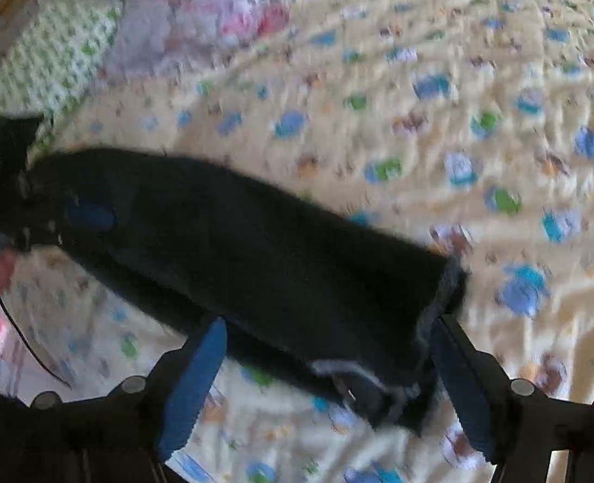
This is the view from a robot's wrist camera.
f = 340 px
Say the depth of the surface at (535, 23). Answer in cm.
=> The depth is 24.3 cm.
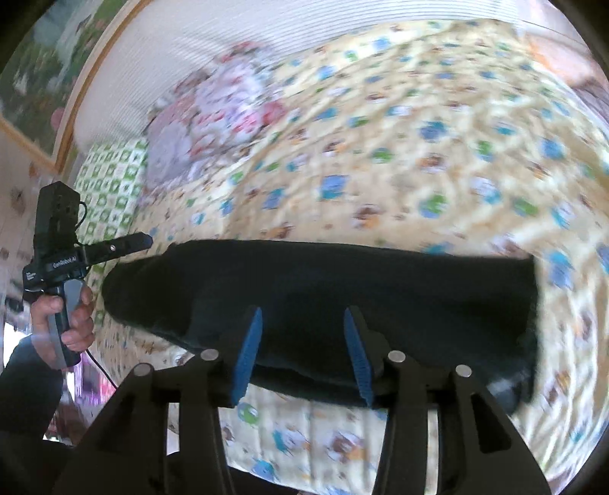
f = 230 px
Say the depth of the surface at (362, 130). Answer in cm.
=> The depth is 24.3 cm.
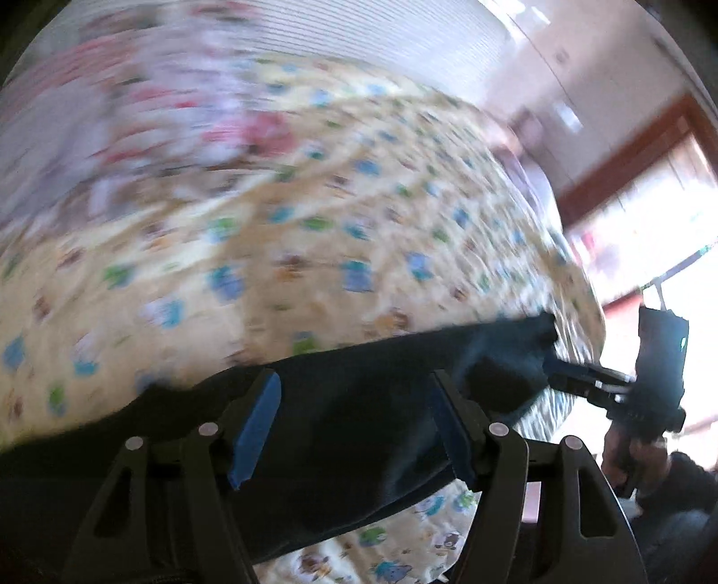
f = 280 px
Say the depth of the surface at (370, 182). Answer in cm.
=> The depth is 30.1 cm.
